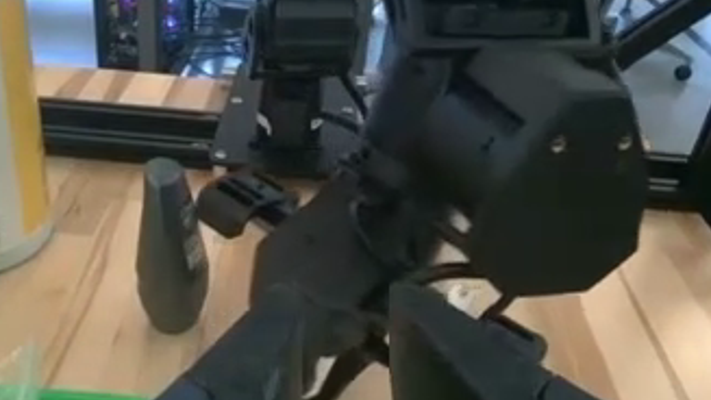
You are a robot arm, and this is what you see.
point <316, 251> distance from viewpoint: 28.7 centimeters
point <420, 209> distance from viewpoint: 29.6 centimeters
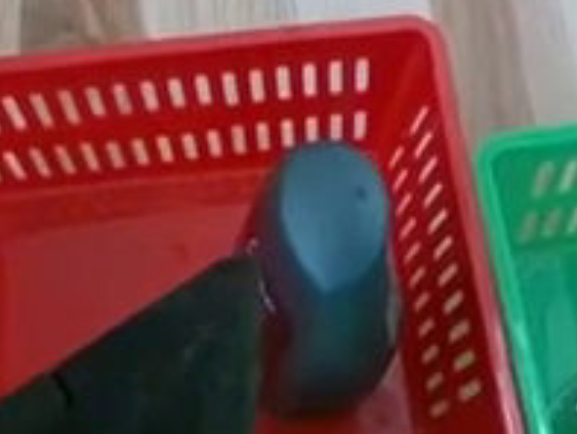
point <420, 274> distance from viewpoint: 25.2 centimeters
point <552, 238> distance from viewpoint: 26.9 centimeters
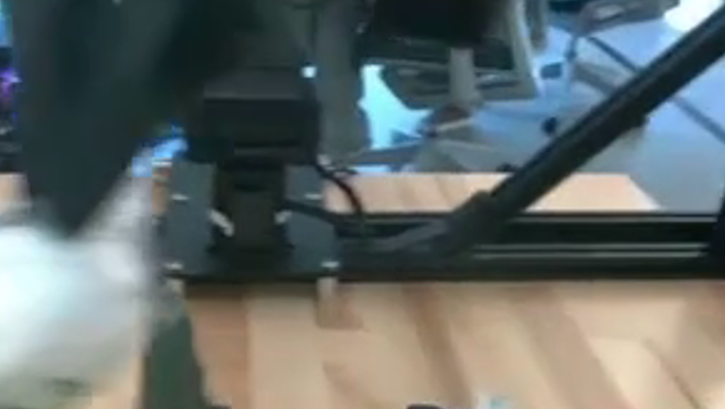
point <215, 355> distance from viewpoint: 50.1 centimeters
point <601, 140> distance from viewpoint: 57.0 centimeters
